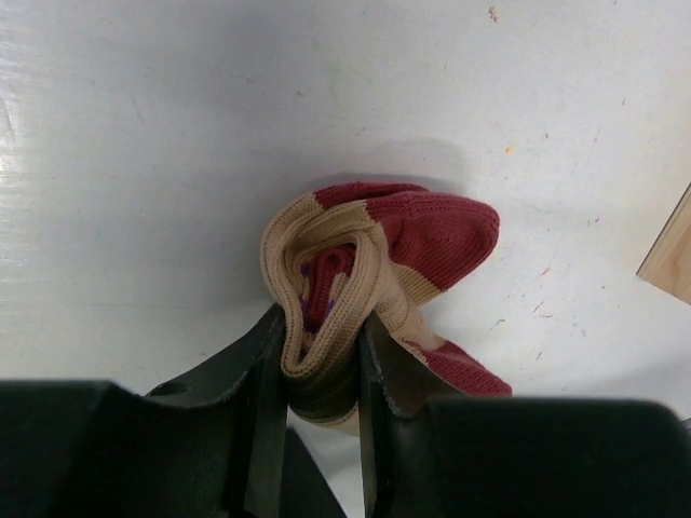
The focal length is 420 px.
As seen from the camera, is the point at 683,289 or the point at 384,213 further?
the point at 683,289

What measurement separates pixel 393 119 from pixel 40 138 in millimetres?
107

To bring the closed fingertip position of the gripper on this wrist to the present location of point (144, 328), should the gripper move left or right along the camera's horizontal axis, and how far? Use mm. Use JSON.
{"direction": "left", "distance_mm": 65}

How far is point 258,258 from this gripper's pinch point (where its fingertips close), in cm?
3.2

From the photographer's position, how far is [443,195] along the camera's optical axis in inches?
5.94

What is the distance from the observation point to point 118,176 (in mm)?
121

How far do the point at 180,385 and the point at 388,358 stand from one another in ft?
0.140

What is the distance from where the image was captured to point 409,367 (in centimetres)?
8.9

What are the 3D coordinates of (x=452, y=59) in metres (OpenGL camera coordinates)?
(0.039, 0.072, -0.150)

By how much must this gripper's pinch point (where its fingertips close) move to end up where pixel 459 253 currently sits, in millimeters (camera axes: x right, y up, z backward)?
(51, 21, -14)

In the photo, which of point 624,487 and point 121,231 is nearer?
point 624,487

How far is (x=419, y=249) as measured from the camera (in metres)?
0.161

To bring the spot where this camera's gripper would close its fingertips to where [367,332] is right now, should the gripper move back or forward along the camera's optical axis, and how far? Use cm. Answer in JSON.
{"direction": "back", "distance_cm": 3.6}

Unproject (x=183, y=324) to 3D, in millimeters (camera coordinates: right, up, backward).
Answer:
(-59, -23, -155)

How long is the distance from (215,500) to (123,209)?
93 millimetres

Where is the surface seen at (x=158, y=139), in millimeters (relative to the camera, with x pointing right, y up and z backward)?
(-54, 35, -121)

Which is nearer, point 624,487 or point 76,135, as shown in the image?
point 624,487

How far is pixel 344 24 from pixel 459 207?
7.1cm

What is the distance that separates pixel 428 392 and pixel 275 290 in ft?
0.236

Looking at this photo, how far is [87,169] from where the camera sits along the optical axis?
117mm

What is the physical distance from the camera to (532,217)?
0.213 m

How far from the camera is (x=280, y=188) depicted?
0.146 meters

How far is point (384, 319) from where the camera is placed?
0.147 meters

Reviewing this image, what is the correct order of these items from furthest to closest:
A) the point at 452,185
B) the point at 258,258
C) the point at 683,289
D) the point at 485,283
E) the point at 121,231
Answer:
the point at 683,289 > the point at 485,283 > the point at 452,185 > the point at 258,258 > the point at 121,231

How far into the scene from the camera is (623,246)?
0.268 metres

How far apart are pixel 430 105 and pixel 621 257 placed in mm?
199

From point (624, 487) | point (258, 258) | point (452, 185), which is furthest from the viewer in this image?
point (452, 185)
